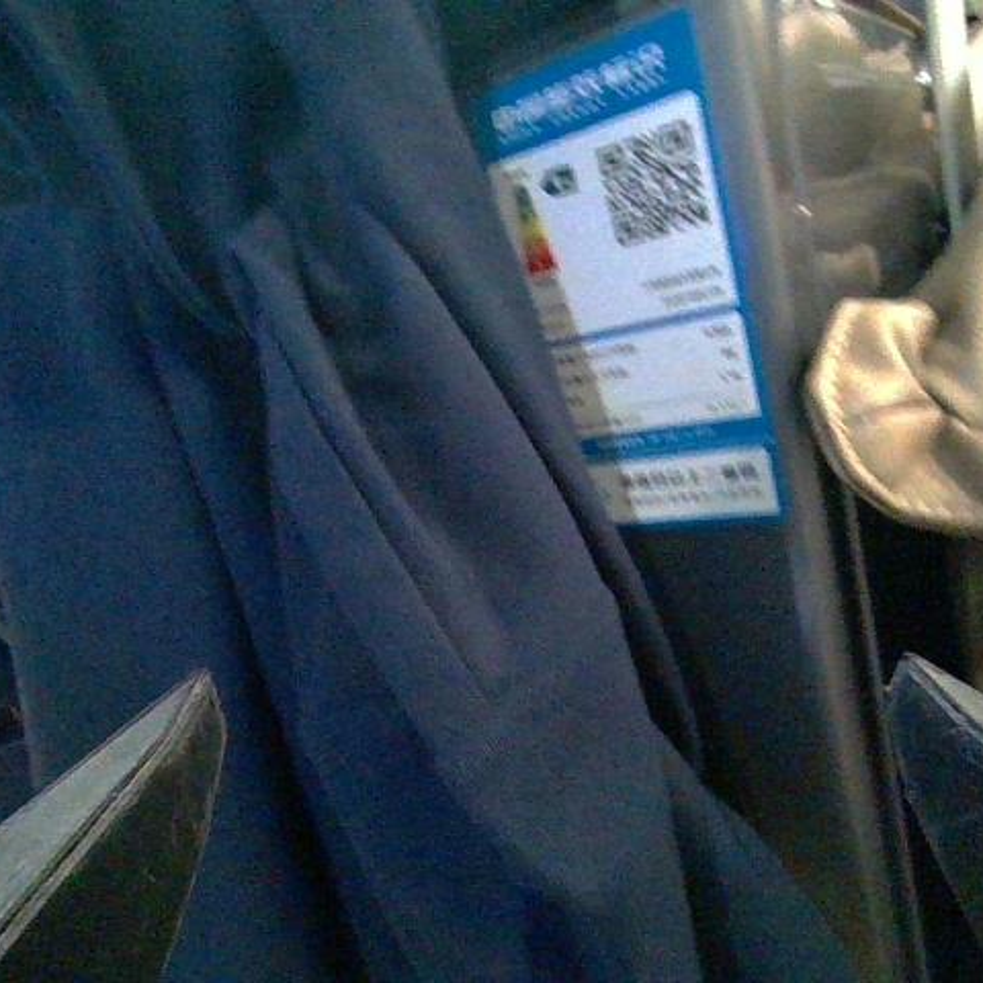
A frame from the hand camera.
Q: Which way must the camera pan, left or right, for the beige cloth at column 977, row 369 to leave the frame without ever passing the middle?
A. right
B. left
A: B. left
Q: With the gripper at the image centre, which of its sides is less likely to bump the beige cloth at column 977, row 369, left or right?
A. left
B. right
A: A. left
